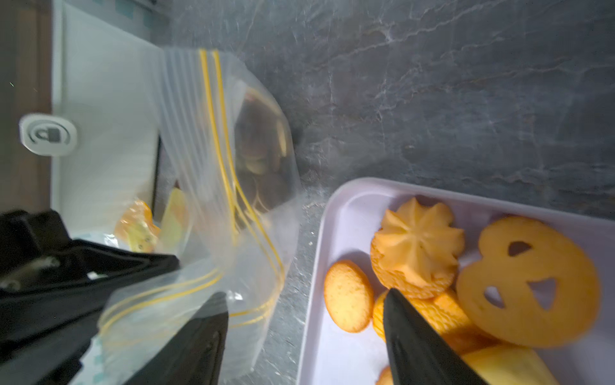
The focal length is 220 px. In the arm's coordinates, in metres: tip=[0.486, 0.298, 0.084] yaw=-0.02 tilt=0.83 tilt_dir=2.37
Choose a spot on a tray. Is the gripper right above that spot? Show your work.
Tray: pixel (342, 357)
Where the gripper would land: (356, 276)
Offset right in the image ~ -0.020 m
Offset up in the image ~ -0.062 m
Image right, in the arm's axes = (cos(yaw), sin(yaw)) = (cos(-0.02), sin(-0.02)) = (1.000, -0.020)
Image up, in the arm's axes = (-sin(yaw), cos(yaw)) = (0.020, 1.000)
Move = offset right * image right + offset up * image up = -0.020 * (1.000, -0.020) + (-0.062) * (0.020, 1.000) = (-0.021, -0.062) m
Target = tip + move = (0.486, 0.298) + (-0.021, -0.062) = (0.465, 0.236) m
Length of the move = sqrt((-0.021)**2 + (-0.062)**2) = 0.065 m
Lined up (within 0.02 m)? 0.065 >= 0.02, so no
